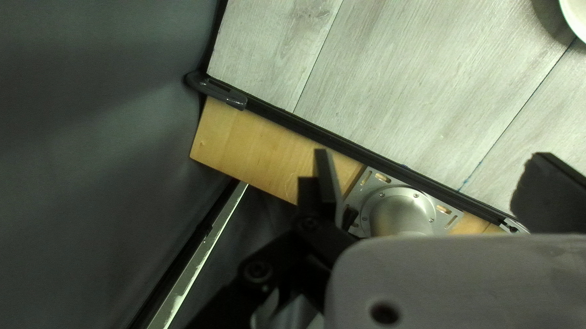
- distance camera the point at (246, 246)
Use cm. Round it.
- Roughly 62 cm.
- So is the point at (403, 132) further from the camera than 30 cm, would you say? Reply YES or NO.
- YES
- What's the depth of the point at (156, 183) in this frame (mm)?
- Maybe 408 mm.
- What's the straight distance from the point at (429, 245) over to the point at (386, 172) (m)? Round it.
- approx 0.49 m
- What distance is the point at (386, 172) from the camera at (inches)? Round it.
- It's about 22 in away.
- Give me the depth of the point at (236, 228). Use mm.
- That's 625 mm.
